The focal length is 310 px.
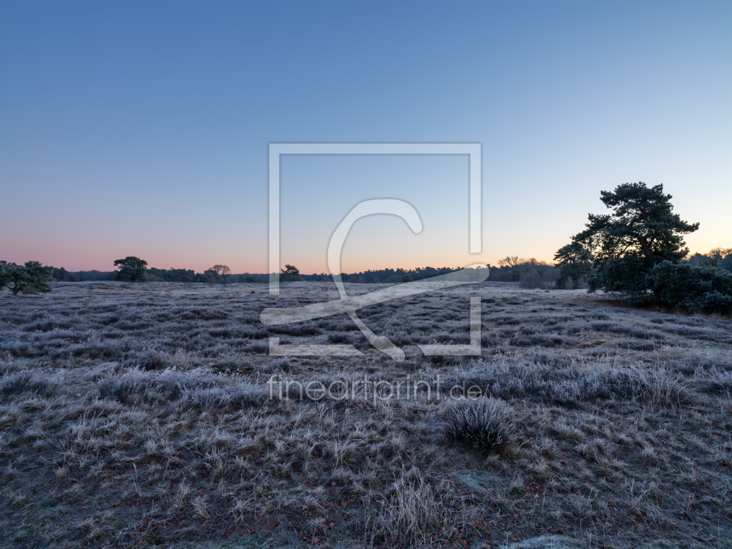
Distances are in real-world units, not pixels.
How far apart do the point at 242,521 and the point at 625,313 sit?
68.2 ft

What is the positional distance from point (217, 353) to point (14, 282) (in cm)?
3094

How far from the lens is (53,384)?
5.75 metres

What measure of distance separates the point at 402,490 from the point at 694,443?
12.8 feet

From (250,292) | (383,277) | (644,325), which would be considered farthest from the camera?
(383,277)

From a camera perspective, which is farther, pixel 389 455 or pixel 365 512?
pixel 389 455

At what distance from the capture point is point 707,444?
377 cm

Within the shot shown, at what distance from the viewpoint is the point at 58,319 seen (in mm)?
13904

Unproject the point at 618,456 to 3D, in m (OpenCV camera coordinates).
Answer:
(3.06, 2.21, 3.62)

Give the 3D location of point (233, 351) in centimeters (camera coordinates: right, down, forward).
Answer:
(-415, 244, 979)

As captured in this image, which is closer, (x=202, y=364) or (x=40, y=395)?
(x=40, y=395)

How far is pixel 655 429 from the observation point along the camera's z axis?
164 inches

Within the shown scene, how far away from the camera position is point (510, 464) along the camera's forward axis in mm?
3549

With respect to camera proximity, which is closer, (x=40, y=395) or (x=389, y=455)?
(x=389, y=455)

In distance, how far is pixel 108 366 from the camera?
289 inches

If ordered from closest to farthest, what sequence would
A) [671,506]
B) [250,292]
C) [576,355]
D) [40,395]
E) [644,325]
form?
[671,506]
[40,395]
[576,355]
[644,325]
[250,292]

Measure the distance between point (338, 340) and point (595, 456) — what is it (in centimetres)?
898

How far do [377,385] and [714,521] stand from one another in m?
4.62

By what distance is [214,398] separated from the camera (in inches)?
205

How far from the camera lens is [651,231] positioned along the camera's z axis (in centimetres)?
1949

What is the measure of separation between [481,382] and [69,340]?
12880mm

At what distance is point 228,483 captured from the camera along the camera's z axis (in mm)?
3290

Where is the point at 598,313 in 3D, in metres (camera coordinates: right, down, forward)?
(12.52, 2.12, 16.07)
